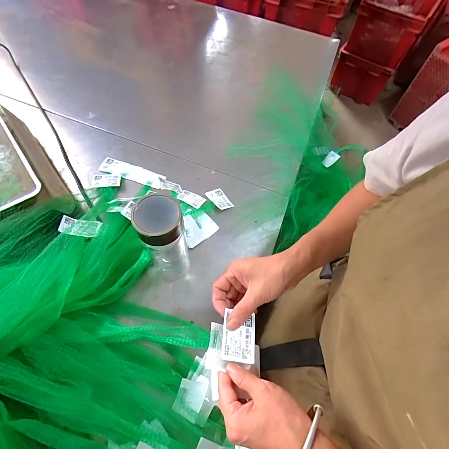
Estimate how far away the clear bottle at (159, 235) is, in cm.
40.5
